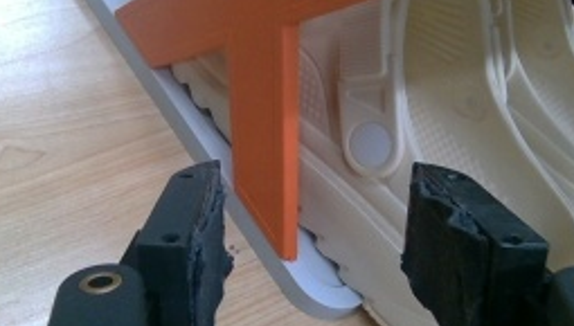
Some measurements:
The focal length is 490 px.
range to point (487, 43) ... 9 in.
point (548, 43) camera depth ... 11 in.
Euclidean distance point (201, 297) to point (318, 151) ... 5 in.
